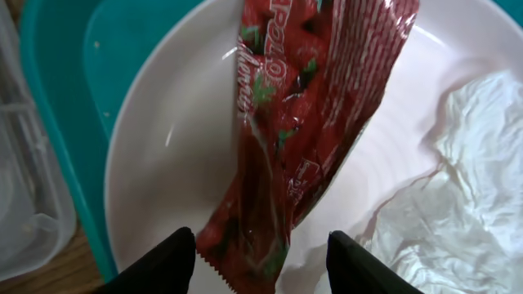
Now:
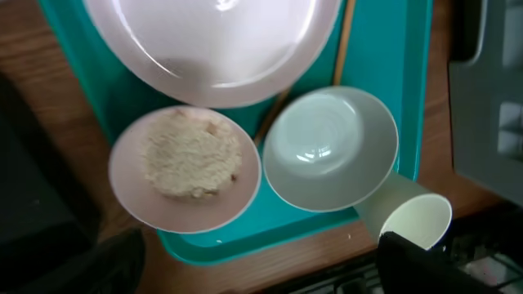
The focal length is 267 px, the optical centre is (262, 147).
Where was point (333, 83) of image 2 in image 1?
out of view
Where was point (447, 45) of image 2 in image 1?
out of view
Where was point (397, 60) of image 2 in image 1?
out of view
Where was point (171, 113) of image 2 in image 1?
out of view
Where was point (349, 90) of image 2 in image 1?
out of view
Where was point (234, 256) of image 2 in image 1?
out of view
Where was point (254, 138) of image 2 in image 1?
out of view
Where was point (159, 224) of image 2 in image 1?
out of view
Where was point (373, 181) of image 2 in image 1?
out of view
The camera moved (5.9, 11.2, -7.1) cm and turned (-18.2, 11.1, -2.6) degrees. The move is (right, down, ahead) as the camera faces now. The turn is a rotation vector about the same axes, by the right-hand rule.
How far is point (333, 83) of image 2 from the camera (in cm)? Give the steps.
Same point in image 1: out of view, so can't triangulate
Depth ≈ 25.8 cm
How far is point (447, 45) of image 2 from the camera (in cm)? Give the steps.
Same point in image 1: out of view, so can't triangulate
Depth ≈ 26.9 cm
